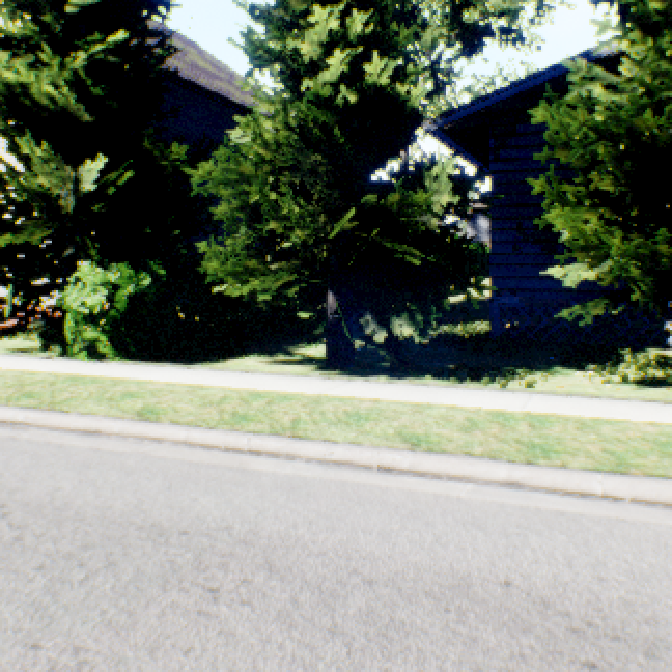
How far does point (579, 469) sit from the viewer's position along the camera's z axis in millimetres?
4680

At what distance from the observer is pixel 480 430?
5854mm

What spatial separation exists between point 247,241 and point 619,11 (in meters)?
6.72

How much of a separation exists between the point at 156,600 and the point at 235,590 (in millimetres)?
338

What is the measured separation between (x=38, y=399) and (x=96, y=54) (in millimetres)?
6907

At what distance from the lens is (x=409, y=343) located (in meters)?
13.0

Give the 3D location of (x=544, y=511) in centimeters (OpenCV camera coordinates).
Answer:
(129, 104, 422)

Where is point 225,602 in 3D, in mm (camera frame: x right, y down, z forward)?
(-468, 1112, 3079)

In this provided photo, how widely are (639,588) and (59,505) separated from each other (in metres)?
3.29

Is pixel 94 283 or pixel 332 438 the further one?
pixel 94 283

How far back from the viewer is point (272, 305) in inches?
402

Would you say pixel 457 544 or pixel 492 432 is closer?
pixel 457 544

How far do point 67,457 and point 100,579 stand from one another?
2.37 meters

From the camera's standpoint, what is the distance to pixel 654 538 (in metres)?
3.79

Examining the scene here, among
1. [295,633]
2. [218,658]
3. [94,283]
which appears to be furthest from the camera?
[94,283]

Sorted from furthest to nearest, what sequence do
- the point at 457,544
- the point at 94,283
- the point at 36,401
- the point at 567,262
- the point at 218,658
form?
the point at 567,262 → the point at 94,283 → the point at 36,401 → the point at 457,544 → the point at 218,658

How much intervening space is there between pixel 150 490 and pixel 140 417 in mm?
1830

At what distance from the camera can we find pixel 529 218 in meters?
12.5

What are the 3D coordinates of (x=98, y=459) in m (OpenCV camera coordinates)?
(-1.81, 0.90, 5.38)

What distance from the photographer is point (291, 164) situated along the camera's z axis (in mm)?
9987

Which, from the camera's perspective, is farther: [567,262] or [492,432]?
[567,262]

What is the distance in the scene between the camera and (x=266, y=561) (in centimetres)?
350

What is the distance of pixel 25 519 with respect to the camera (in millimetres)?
4081
